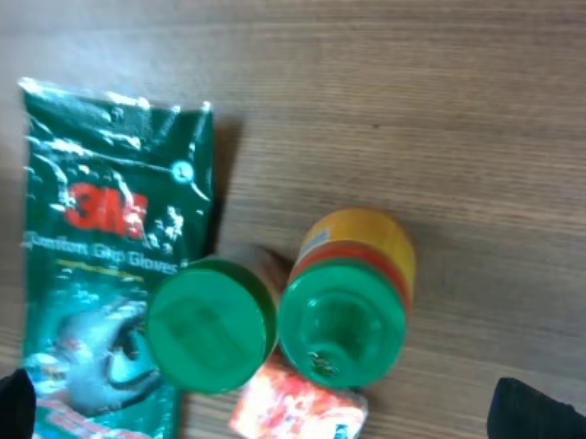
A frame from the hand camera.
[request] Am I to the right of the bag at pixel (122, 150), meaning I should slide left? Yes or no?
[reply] Yes.
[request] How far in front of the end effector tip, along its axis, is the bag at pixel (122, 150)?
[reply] 229 mm.
